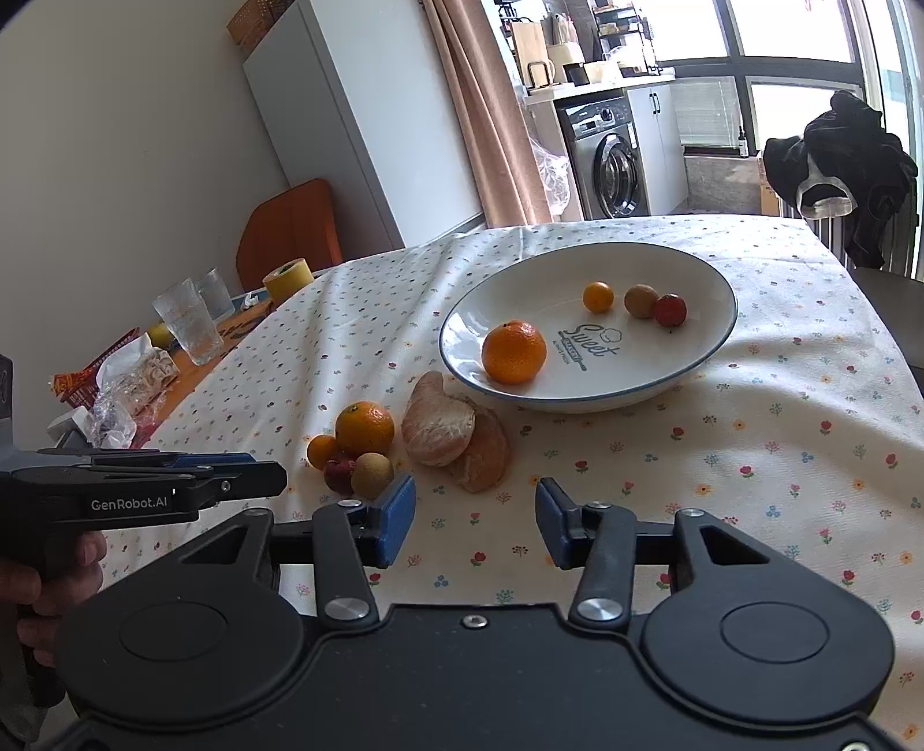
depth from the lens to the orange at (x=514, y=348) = 27cm.
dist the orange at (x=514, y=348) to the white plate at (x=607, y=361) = 7cm.
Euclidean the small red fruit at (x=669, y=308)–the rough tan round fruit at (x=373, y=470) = 22cm.
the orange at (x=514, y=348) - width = 4cm.
